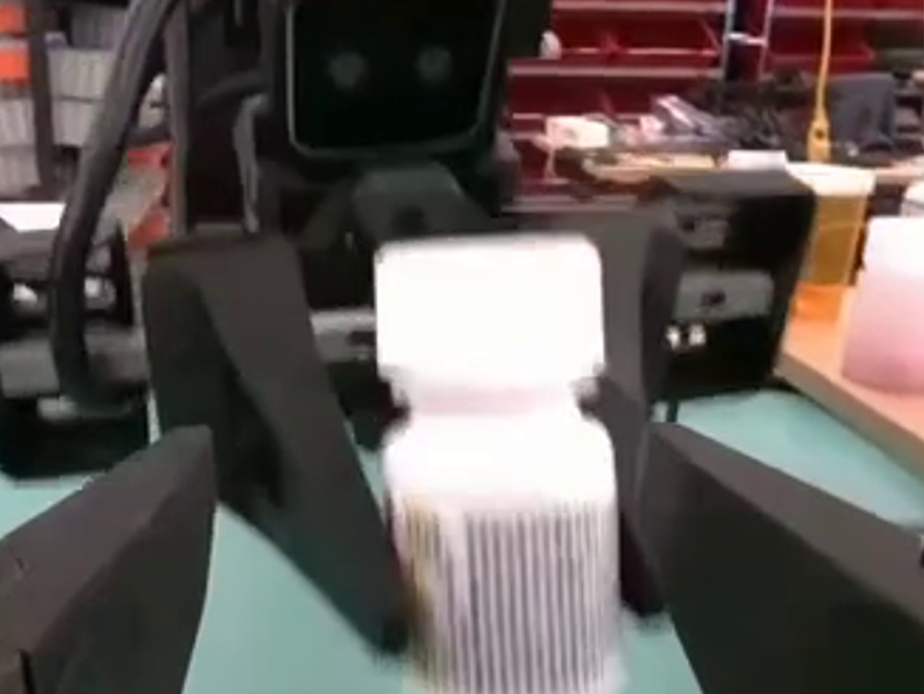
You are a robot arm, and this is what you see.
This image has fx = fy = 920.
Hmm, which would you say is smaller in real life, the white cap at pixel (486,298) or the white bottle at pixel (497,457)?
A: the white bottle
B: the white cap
B
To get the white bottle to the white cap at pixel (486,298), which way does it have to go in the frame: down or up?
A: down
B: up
B
